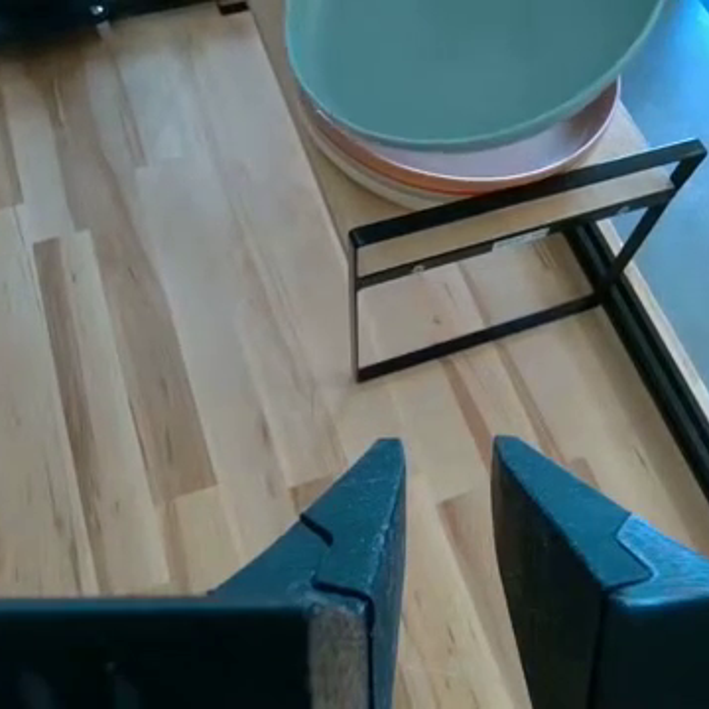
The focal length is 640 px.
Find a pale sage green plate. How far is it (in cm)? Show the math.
Location: (434, 75)
Endpoints: (296, 75), (617, 75)
Size in pixels = 617 - 296 = 321 px
Real size ≈ 16.4 cm
Depth = focal length * real size / size in pixels = 640 * 16.4 / 321 = 32.7 cm
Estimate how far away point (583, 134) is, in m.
0.358
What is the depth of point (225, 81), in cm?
57.4
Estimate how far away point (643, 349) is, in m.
0.480
